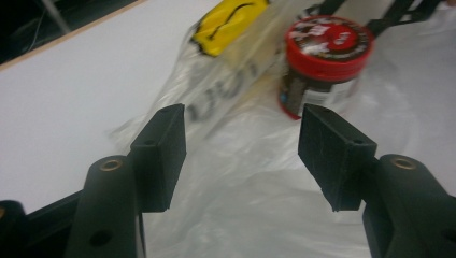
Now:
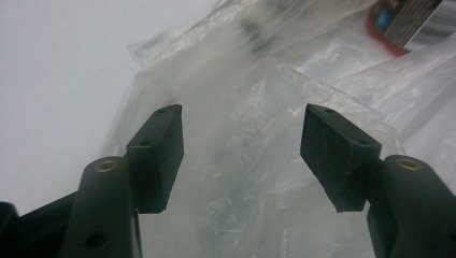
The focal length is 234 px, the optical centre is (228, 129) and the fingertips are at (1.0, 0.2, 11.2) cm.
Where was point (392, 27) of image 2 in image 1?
[289, 103]
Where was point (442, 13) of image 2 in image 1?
[310, 97]
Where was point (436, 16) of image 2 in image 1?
[308, 98]
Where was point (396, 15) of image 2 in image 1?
[288, 95]
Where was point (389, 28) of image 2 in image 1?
[288, 103]
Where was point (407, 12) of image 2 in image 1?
[292, 95]
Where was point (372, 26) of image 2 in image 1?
[280, 101]
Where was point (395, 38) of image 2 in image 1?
[292, 110]
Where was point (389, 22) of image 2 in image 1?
[287, 99]
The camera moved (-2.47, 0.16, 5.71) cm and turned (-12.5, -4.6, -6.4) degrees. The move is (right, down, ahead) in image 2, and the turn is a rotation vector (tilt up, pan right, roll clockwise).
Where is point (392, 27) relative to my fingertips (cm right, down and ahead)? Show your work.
Match in image 1: (289, 103)
Lens distortion: small
Without the rotation = (289, 103) rotated by (12.5, 4.6, 6.4) degrees = (319, 57)
Shift in x = 319 - 392 = -73 px
Pixels from centre = 319 - 228 = 91 px
Depth = (focal length · move right - pixels from centre · move ahead) / shift = (234 · (-2.47) - 91 · 5.71) / (-73) = (-577.98 - 519.61) / (-73) = -1097.59 / (-73) = 15.0 cm
Right of the camera ≈ 10.6 cm
Down from the camera ≈ -6.7 cm
From the fingertips = (right, down, depth) - fingertips = (10.6, -6.7, 15.0) - (1.0, 0.2, 11.2) = (9.6, -6.9, 3.8) cm
Between the fingers? no
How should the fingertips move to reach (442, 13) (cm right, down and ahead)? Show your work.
Match in image 1: (310, 97)
Lens distortion: small
Without the rotation = (310, 97) rotated by (12.5, 4.6, 6.4) degrees = (343, 52)
Shift in x = 343 - 442 = -99 px
Pixels from centre = 343 - 228 = 115 px
Depth = (focal length · move right - pixels from centre · move ahead) / shift = (234 · (-2.47) - 115 · 5.71) / (-99) = (-577.98 - 656.65) / (-99) = -1234.63 / (-99) = 12.5 cm
Right of the camera = (x - centre x) · depth / focal length = (442 - 228) · 12.5 / 234 = 11.4 cm
Down from the camera = (y - centre y) · depth / focal length = (13 - 129) · 12.5 / 234 = -6.2 cm
From the fingertips = (right, down, depth) - fingertips = (11.4, -6.2, 12.5) - (1.0, 0.2, 11.2) = (10.4, -6.4, 1.3) cm
Between the fingers? no
